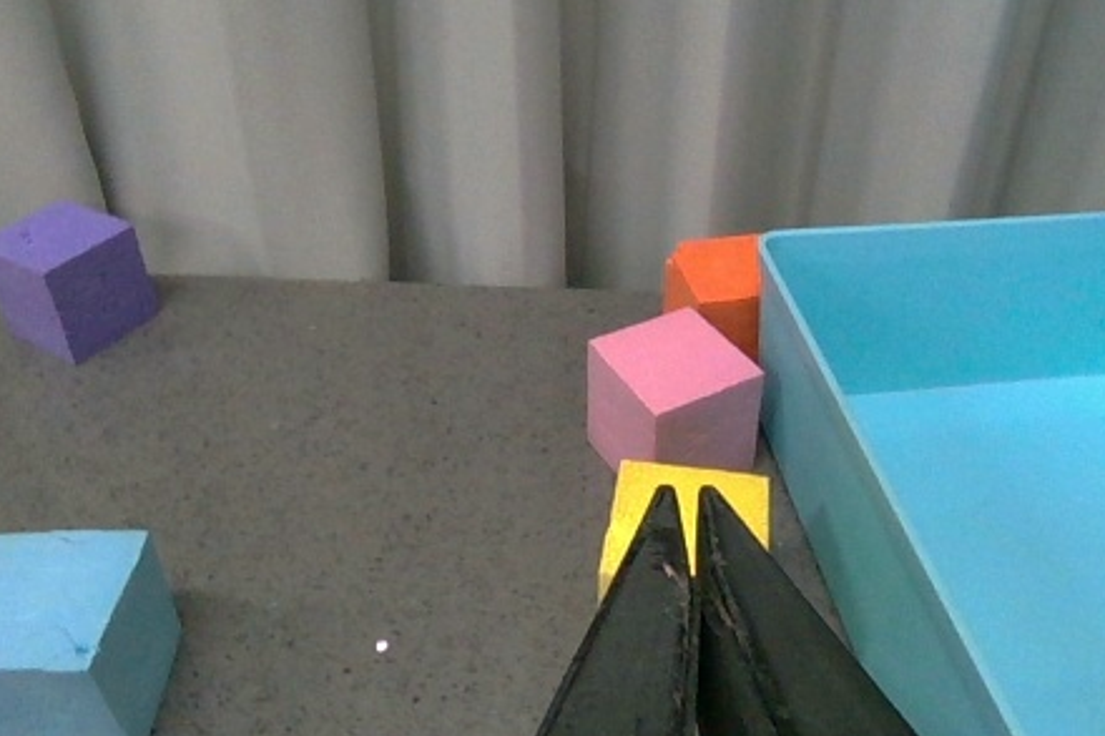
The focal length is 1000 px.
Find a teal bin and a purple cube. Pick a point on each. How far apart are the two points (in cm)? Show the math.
Teal bin: at (1076, 445), depth: about 49.9 cm
Purple cube: at (66, 275), depth: about 53.8 cm
Offset across the image: about 53.3 cm
Depth offset = 53.8 - 49.9 = 3.9 cm
Total distance = sqrt(offset across the image^2 + depth offset^2) = sqrt(53.3^2 + 3.9^2) = 53.4 cm
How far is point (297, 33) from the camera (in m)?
0.54
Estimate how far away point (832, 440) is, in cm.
38.6
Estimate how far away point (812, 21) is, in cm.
58.6
